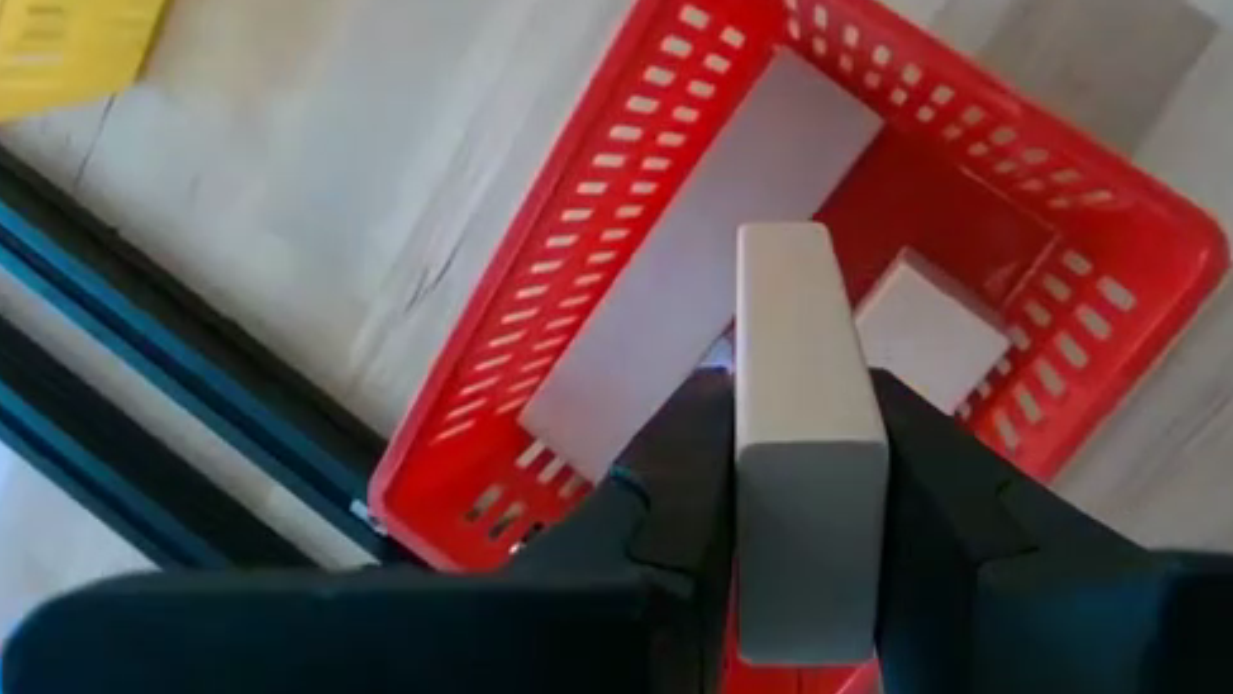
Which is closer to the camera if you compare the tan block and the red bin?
The tan block.
